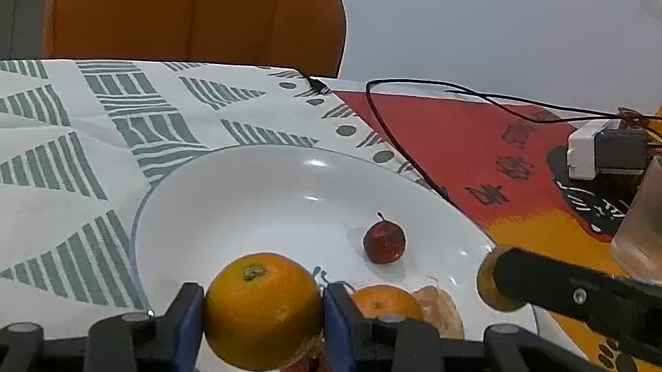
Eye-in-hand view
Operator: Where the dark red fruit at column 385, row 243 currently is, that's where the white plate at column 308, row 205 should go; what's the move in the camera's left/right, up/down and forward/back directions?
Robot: 44 mm right, then 21 mm down, then 19 mm back.
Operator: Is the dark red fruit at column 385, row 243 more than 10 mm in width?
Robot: Yes.
